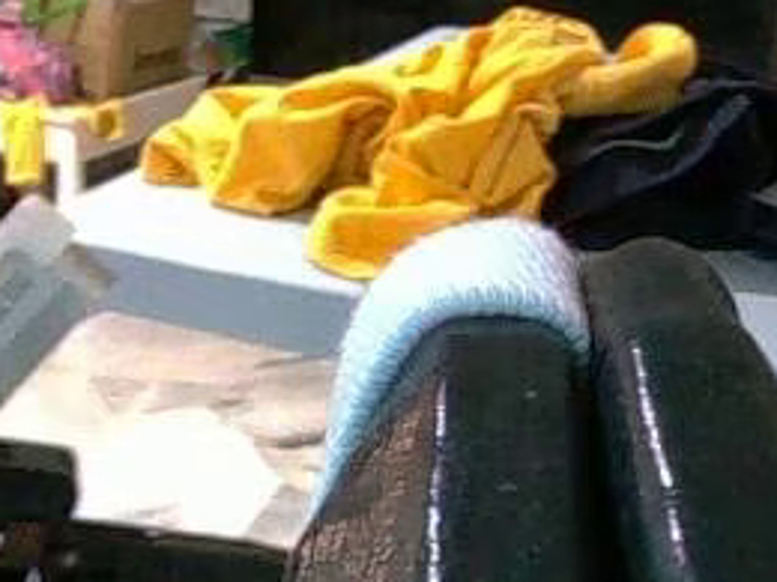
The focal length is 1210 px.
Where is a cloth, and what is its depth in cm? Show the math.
Position in the image: (419, 144)
Opposite edges: (215, 202), (689, 77)
Apparent size = sqrt((689 - 215)^2 + (202 - 77)^2) = 490 px
True size ≈ 32.9 cm
Depth = focal length * true size / apparent size = 1210 * 32.9 / 490 = 81.2 cm
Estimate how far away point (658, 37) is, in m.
0.834
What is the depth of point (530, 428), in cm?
6.9
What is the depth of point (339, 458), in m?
0.081
